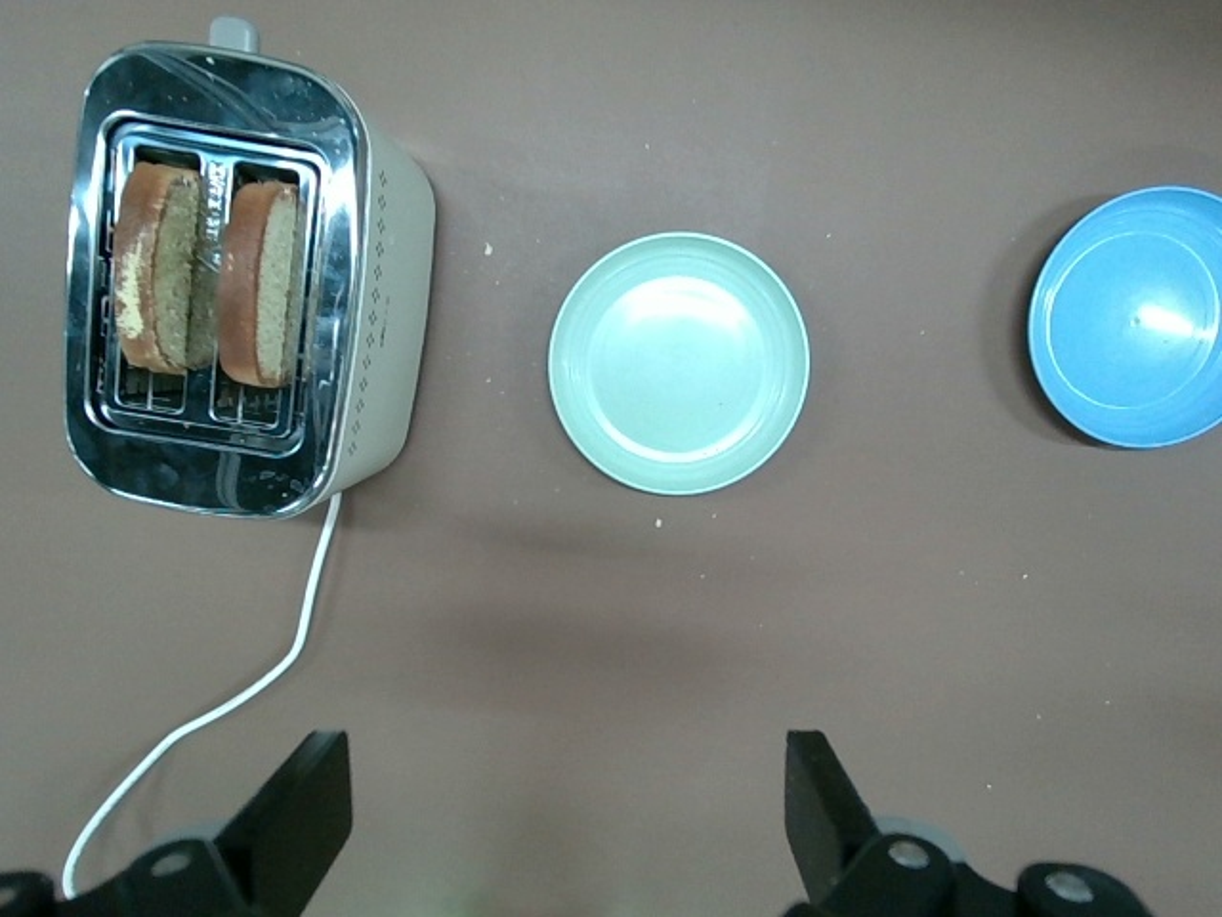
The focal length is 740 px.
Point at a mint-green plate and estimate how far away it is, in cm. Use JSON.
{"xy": [676, 363], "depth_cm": 58.2}
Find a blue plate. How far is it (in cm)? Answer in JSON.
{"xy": [1129, 318], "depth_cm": 57.9}
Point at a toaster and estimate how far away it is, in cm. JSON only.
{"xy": [384, 287], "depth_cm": 45.0}
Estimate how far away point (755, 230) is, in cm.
57.5
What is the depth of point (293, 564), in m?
0.61
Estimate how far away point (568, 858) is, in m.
0.65
